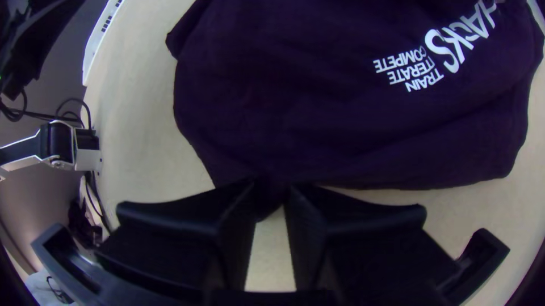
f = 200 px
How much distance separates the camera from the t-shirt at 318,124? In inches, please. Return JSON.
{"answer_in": 4.1}
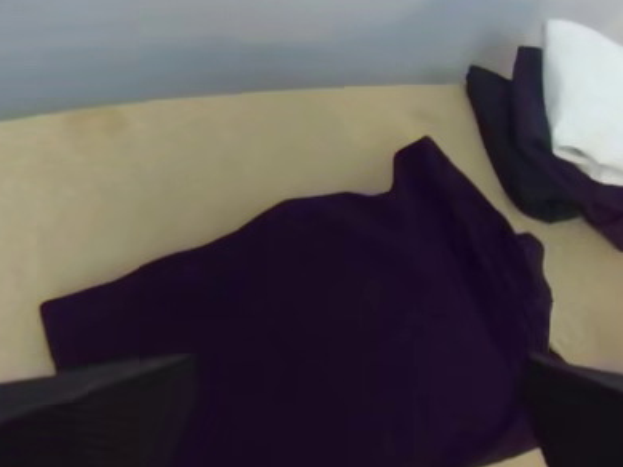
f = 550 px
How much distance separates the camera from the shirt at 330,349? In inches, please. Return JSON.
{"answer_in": 12.0}
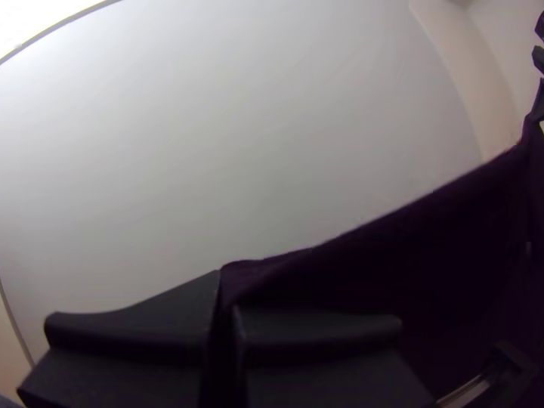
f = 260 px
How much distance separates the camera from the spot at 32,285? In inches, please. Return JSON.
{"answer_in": 18.8}
